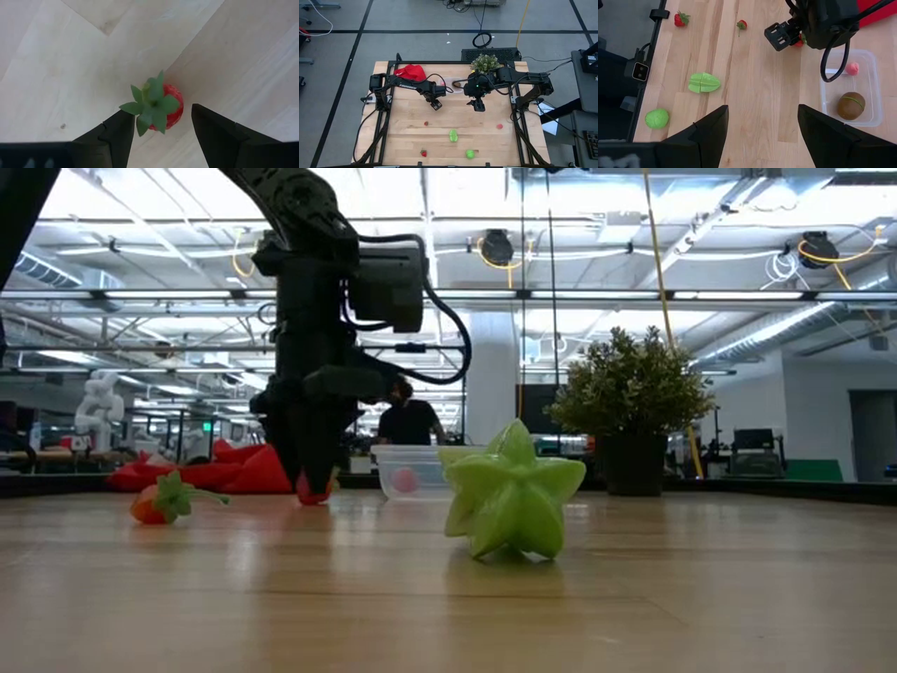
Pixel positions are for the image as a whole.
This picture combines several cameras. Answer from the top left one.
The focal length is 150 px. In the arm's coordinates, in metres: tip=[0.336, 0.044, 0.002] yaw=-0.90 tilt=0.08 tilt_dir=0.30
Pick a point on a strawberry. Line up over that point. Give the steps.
Strawberry: pixel (161, 106)
Spot straight below the gripper: (164, 112)
Error right in the image: about -0.004 m
Error up in the image: about 0.008 m
Image right, in the arm's axes = (cos(yaw), sin(yaw)) = (cos(-0.90), sin(-0.90)) = (0.622, -0.783)
Image up, in the arm's axes = (-sin(yaw), cos(yaw)) = (0.783, 0.622)
Move = error right * image right + error up * image up = -0.004 * (0.622, -0.783) + 0.008 * (0.783, 0.622) = (0.004, 0.008) m
Goal = tip + move = (0.336, 0.044) + (0.004, 0.008) = (0.340, 0.052) m
Distance to move = sqrt(0.004^2 + 0.008^2) = 0.009 m
Already lined up (within 0.02 m)? 0.009 < 0.02, so yes
